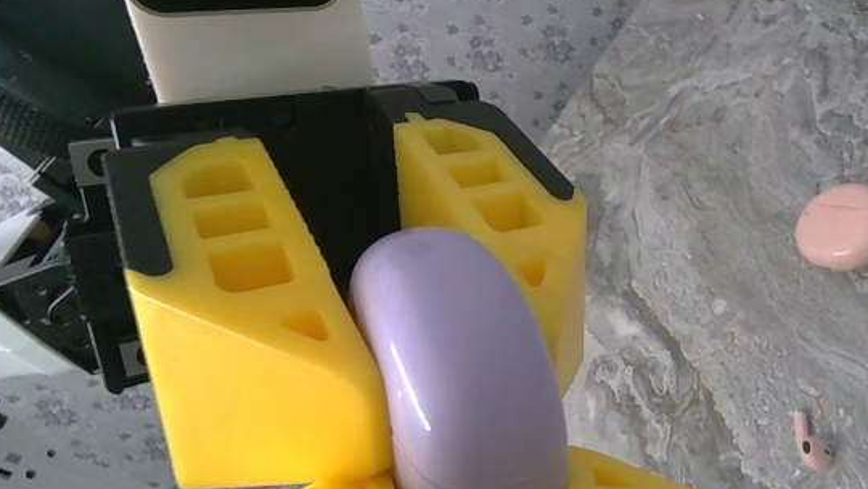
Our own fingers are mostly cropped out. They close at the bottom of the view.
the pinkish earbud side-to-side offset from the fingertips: Right 161 mm
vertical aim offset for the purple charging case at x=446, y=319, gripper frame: Up 33 mm
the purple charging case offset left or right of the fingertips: Left 4 mm
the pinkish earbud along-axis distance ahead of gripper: 154 mm
